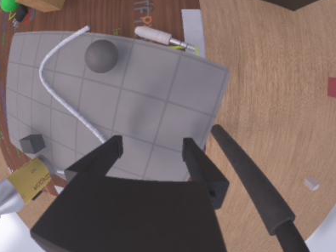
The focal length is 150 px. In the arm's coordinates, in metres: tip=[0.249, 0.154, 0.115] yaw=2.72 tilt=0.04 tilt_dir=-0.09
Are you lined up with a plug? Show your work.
Plug: at (161, 36)
Going straight down, the gripper lands at: (154, 137)
Offset right in the image: about 0.008 m
Offset up in the image: about 0.122 m
Image right, in the arm's axes = (cos(yaw), sin(yaw)) = (cos(2.72), sin(2.72)) = (-0.912, 0.409)
Image up, in the arm's axes = (-sin(yaw), cos(yaw)) = (-0.409, -0.912)
Move = offset right * image right + offset up * image up = 0.008 * (-0.912, 0.409) + 0.122 * (-0.409, -0.912) = (-0.057, -0.108) m
Target = tip + move = (0.249, 0.154) + (-0.057, -0.108) = (0.192, 0.046) m
Length of the move = sqrt((-0.057)^2 + (-0.108)^2) = 0.122 m
Lined up (within 0.02 m)? 0.122 >= 0.02, so no
